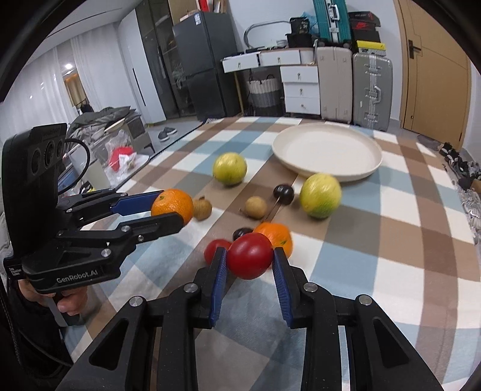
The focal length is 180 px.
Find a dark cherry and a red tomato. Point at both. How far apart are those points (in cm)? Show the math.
Dark cherry: pixel (283, 192), depth ≈ 22.4 cm
Red tomato: pixel (251, 254), depth ≈ 10.7 cm
Difference in the image plane ≈ 6.2 cm
Depth difference = 22.4 - 10.7 = 11.7 cm
Distance = √(difference in the image plane² + depth difference²) = √(6.2² + 11.7²) = 13.2 cm
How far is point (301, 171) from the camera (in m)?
0.242
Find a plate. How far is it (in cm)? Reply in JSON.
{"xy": [333, 148], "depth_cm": 31.0}
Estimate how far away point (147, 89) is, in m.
2.256
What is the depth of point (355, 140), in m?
0.308
